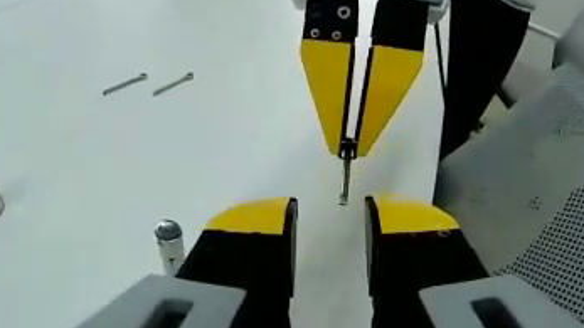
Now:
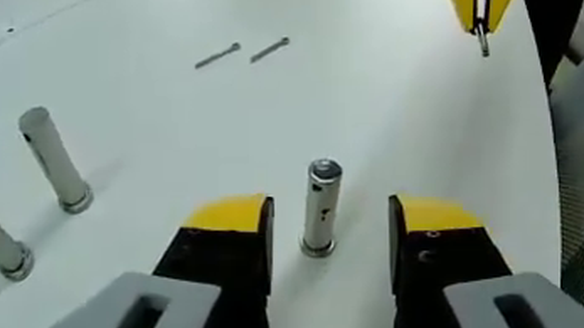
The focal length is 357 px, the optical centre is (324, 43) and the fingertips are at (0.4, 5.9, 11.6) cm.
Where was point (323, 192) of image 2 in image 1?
[166, 248]
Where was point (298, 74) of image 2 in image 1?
[198, 112]
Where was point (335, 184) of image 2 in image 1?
[177, 243]
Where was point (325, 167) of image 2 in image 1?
[169, 227]
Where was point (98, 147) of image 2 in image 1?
[13, 159]
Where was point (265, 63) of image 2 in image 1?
[167, 97]
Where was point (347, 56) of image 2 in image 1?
[247, 98]
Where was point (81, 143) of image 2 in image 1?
out of view
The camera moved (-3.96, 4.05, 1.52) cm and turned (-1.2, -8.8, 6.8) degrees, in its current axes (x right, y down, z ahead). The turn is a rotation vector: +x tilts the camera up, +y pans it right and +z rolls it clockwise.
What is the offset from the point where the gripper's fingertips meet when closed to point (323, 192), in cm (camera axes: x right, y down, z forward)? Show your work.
Match in image 1: (166, 248)
Lens distortion: too large to triangulate
Depth by eye ≈ 13.5 cm
Right of the camera ≈ 0.0 cm
Down from the camera ≈ 6.0 cm
Offset = (right, down, depth) - fingertips = (0.0, 6.0, 13.5) - (0.4, 5.9, 11.6) = (-0.4, 0.1, 1.9) cm
Between the fingers? no
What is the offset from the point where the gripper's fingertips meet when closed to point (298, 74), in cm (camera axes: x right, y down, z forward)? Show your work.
Match in image 1: (198, 112)
Lens distortion: too large to triangulate
Depth by eye ≈ 30.8 cm
Right of the camera = (x - centre x) × depth / focal length = (298 - 324) × 30.8 / 357 = -2.2 cm
Down from the camera = (y - centre y) × depth / focal length = (74 - 43) × 30.8 / 357 = 2.7 cm
Offset = (right, down, depth) - fingertips = (-2.2, 2.7, 30.8) - (0.4, 5.9, 11.6) = (-2.6, -3.2, 19.2) cm
Between the fingers? no
